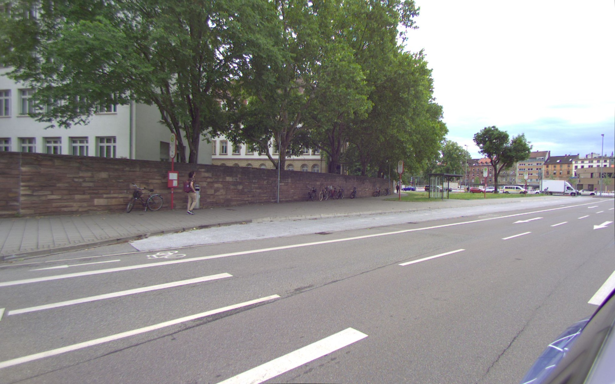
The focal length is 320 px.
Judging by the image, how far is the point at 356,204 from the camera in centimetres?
2252

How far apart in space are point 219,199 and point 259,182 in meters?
3.31

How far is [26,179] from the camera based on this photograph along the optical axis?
37.2 ft

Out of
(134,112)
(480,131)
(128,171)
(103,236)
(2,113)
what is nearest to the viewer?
(103,236)

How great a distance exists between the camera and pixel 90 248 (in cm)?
775

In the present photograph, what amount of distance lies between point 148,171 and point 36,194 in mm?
4093

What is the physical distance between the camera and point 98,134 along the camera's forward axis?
22.1 m

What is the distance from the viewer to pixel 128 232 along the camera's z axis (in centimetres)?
938

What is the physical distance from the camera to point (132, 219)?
1174 cm

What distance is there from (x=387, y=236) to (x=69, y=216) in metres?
11.6

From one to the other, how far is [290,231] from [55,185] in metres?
9.05

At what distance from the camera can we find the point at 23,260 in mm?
6598

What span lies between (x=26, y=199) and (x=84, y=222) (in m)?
2.70

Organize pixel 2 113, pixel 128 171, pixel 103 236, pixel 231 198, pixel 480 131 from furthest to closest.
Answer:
pixel 480 131 → pixel 2 113 → pixel 231 198 → pixel 128 171 → pixel 103 236

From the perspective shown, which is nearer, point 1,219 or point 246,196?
point 1,219

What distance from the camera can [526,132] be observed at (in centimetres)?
5028

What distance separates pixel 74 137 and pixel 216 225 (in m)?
17.8

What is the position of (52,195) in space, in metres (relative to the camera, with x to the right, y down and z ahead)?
(-9.42, 0.26, 11.94)

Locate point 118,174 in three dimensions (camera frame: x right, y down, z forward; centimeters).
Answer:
(-794, -57, 1365)

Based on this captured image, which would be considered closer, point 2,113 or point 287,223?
point 287,223

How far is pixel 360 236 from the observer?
34.0 ft

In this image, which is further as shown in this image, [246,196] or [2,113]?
[2,113]

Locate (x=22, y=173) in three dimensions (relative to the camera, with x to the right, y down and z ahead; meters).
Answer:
(-9.95, -0.50, 11.27)
